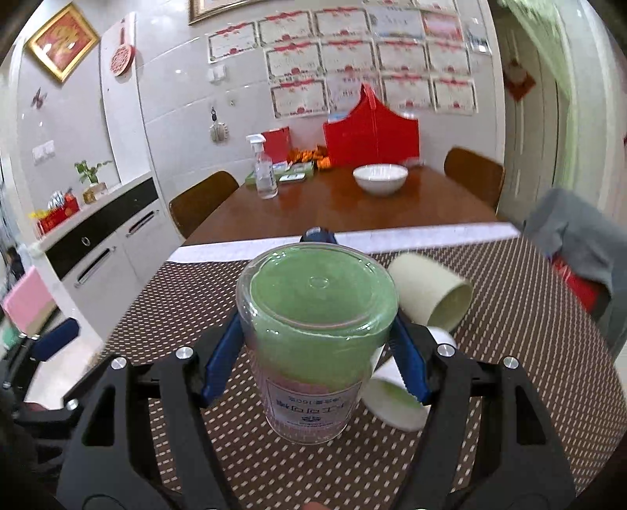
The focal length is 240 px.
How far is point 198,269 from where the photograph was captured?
18.04 inches

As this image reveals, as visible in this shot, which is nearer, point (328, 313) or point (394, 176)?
point (328, 313)

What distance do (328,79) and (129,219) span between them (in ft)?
4.161

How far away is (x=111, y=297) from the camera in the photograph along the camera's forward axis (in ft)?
2.810

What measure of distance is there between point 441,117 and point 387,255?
3.423ft

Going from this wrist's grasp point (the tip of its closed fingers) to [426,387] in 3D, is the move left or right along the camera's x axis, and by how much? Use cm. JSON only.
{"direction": "right", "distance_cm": 3.4}

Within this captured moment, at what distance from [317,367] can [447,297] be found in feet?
0.849

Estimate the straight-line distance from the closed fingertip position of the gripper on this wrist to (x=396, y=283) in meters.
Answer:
0.189

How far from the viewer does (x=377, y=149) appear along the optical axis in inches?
37.46

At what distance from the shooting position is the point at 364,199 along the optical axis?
66.5 centimetres

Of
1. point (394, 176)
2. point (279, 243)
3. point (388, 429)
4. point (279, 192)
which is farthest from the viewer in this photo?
point (279, 192)

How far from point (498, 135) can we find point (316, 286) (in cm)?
153.9

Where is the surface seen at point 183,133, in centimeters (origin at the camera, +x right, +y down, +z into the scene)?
(-74.4, -61.9, 113.5)

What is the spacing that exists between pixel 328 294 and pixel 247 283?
1.29 inches

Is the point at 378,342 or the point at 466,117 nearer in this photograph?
the point at 378,342

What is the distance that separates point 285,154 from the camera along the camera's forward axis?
105.9 cm

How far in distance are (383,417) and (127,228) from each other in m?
1.398

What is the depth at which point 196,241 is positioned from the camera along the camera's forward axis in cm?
57.2

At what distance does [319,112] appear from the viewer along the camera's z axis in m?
1.064

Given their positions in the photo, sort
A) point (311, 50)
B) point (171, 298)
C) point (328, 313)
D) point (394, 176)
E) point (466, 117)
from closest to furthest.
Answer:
point (328, 313)
point (171, 298)
point (394, 176)
point (311, 50)
point (466, 117)

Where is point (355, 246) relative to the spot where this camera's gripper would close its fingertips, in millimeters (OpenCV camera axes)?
(77, -30, 328)

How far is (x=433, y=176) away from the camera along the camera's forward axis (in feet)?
2.577

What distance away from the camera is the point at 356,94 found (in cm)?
100.5

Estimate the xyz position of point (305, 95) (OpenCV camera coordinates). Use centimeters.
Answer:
(-4.5, -71.7, 102.3)

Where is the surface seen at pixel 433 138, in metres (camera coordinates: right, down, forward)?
(0.622, -0.544, 1.075)

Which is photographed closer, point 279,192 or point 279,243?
point 279,243

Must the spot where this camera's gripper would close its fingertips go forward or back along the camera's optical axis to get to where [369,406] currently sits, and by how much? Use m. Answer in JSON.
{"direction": "forward", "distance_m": 0.062}
